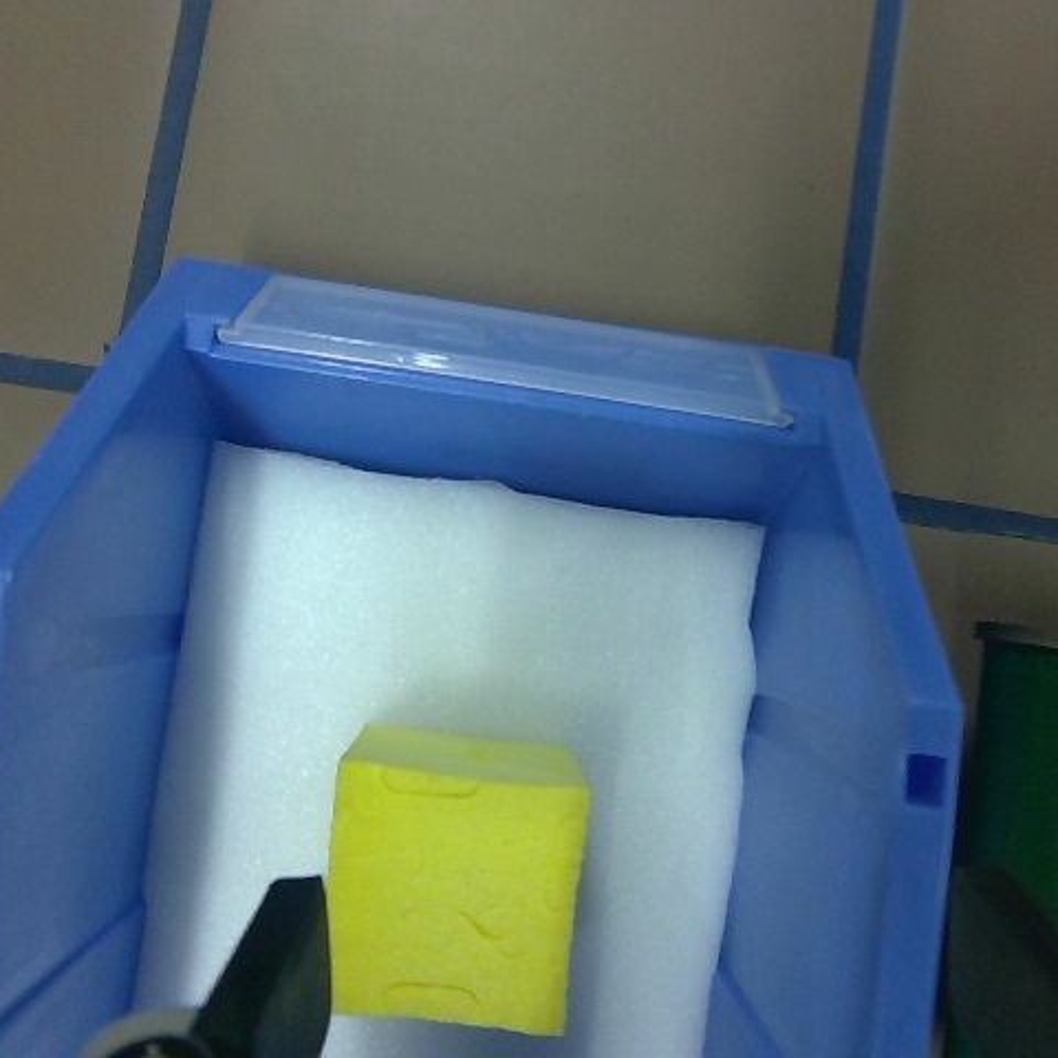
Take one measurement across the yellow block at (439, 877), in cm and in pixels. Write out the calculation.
Physical size ≈ 5.6 cm
Edge pixels: (332, 866), (573, 892)
Size in the image = √((573 − 332)² + (892 − 866)²) = 242 px
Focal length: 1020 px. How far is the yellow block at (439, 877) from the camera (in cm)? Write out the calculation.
Distance from the camera = focal length × physical size / size in the image = 1020 × 5.6 / 242 = 23.6 cm
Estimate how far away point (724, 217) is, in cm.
34.9
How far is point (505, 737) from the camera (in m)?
0.30
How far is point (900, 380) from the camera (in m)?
0.35
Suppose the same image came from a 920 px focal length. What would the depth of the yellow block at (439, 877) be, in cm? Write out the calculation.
Distance from the camera = focal length × physical size / size in the image = 920 × 5.6 / 242 = 21.3 cm
